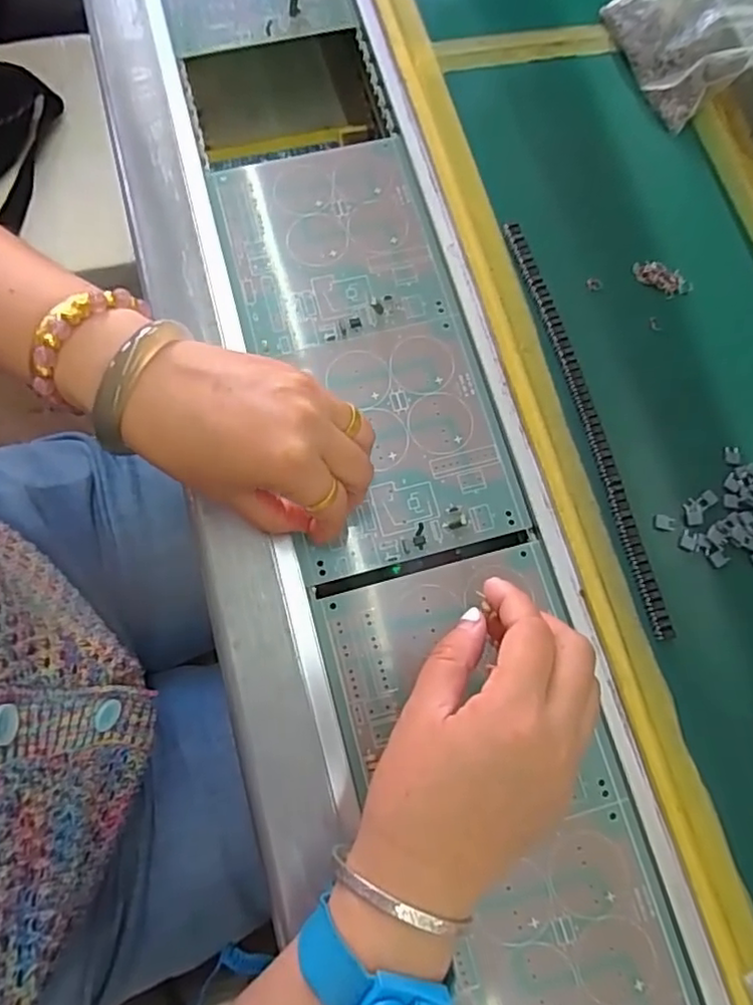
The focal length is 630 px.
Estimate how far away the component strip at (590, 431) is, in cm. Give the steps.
Edge pixels: (510, 222), (669, 640)
Real span ≈ 23.6 cm
Apparent span = √((669 − 510)² + (640 − 222)²) = 447 px
Depth = focal length × real span / apparent span = 630 × 23.6 / 447 = 33.3 cm
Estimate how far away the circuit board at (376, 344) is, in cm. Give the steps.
Edge pixels: (311, 153), (415, 558)
Real span ≈ 23.7 cm
Apparent span = √((415 − 311)² + (558 − 153)²) = 418 px
Depth = focal length × real span / apparent span = 630 × 23.7 / 418 = 35.7 cm
